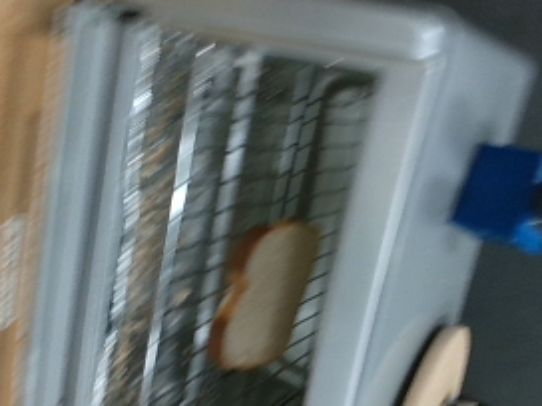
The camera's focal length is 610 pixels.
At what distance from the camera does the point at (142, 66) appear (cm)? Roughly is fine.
It's about 34 centimetres away.

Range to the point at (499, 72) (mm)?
The camera is 354 millimetres from the point at (499, 72).

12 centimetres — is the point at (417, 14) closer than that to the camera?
No.

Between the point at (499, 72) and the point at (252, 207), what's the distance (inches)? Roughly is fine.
It comes to 8 inches.

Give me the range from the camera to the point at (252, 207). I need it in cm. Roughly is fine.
Around 48 centimetres.

